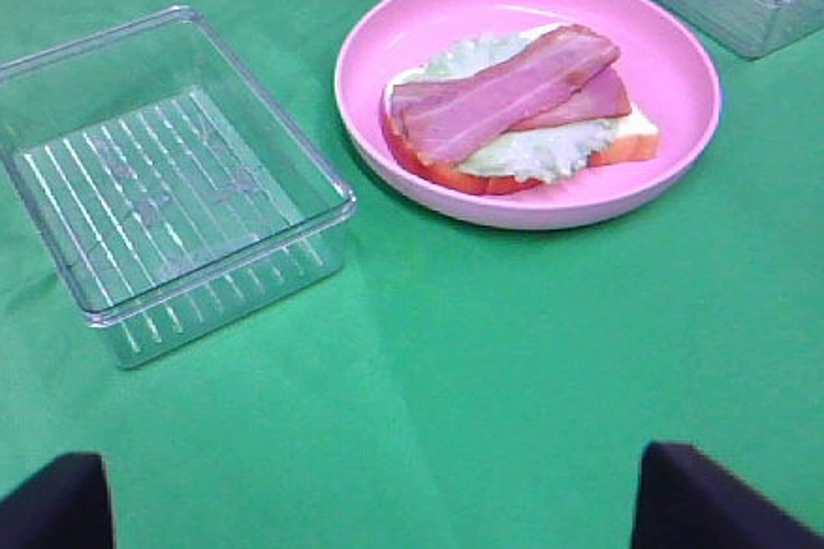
From where the picture was taken, the bacon strip located at (450, 123) is about 19.5 inches away.
Looking through the camera, the green cloth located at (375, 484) is about 15.4 inches away.
The side of the gripper that the bacon strip located at (450, 123) is on is the right.
